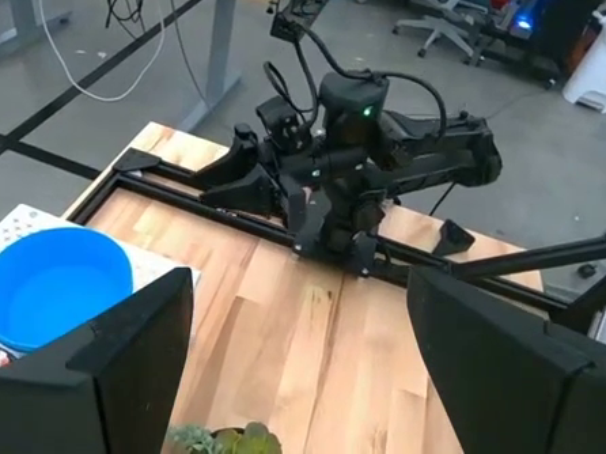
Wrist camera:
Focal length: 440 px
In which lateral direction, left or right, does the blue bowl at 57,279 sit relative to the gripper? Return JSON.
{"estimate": "left"}

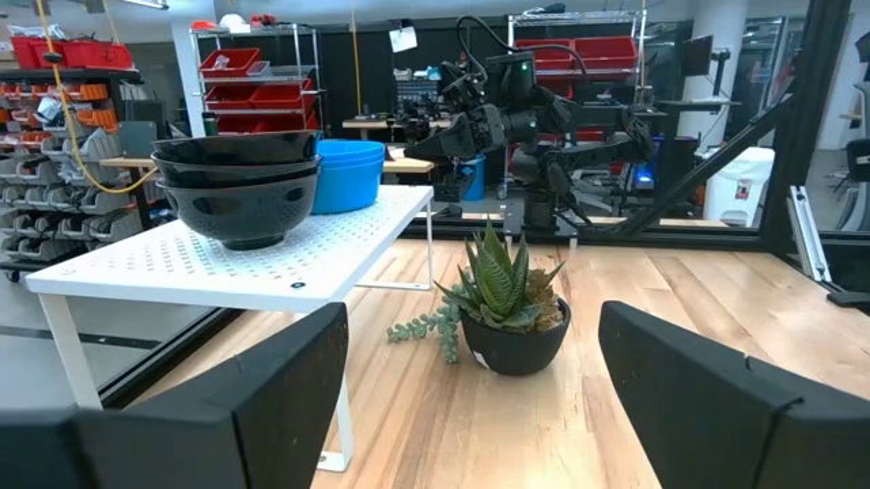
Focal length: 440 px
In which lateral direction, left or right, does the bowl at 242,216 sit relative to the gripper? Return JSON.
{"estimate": "left"}

